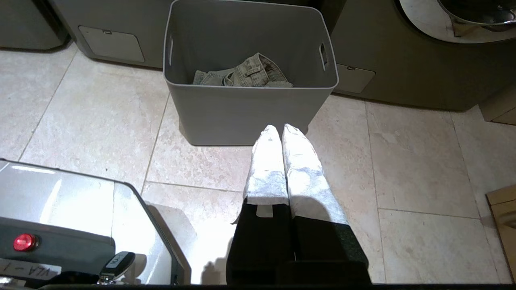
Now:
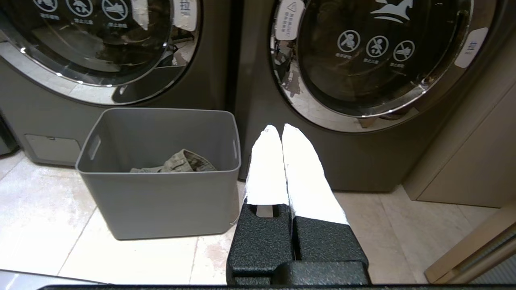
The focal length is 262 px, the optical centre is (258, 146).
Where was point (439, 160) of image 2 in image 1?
out of view
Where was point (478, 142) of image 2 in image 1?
out of view
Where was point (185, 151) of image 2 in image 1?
[259, 55]
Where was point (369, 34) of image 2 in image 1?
out of view
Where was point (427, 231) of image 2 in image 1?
[496, 154]
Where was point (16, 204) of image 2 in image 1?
[87, 103]
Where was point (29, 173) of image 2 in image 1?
[89, 70]
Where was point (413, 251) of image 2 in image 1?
[478, 173]
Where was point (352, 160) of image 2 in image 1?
[442, 76]
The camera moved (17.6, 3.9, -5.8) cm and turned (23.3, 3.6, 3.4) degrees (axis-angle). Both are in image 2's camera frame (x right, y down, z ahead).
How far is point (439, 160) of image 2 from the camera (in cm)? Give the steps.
Match in image 1: out of view, so can't triangulate
Depth ≈ 92.2 cm
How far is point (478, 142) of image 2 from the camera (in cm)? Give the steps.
Match in image 1: out of view, so can't triangulate
Depth ≈ 84.2 cm
